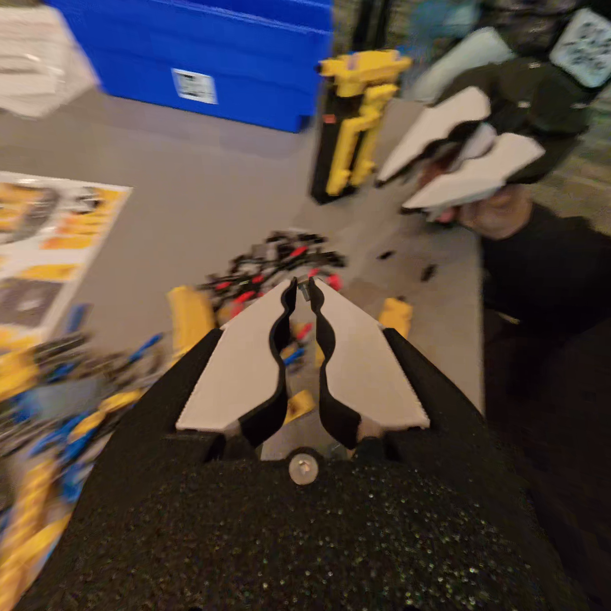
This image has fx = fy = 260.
> Hey, which is nearer the camera, the spot at (57, 204) or the spot at (423, 375)? Answer in JSON.
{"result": "spot at (423, 375)"}
> Hey, which is nearer the camera, the spot at (583, 347) or the spot at (25, 147)? Answer in JSON.
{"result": "spot at (583, 347)"}
> Hey, which is nearer the camera, the blue bin at pixel (205, 49) or the spot at (342, 63)? Answer in JSON.
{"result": "spot at (342, 63)"}
> What is the Euclidean distance between the spot at (436, 264) and the blue bin at pixel (205, 49)? Report lengths in centimetres. Answer in JSON.
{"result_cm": 34.2}
> What is the distance between the camera and the spot at (460, 315)? Report lengths in centimetres. Answer in JSON.
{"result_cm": 24.2}
> What's the as-the-crow-flies distance from the spot at (423, 375) to the spot at (57, 204)? Report lengths in centimetres. Answer in JSON.
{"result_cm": 34.5}
> Please tell me the depth of the spot at (436, 264) as seen from the camera. Report lengths in centimetres. Answer in JSON.
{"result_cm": 26.8}
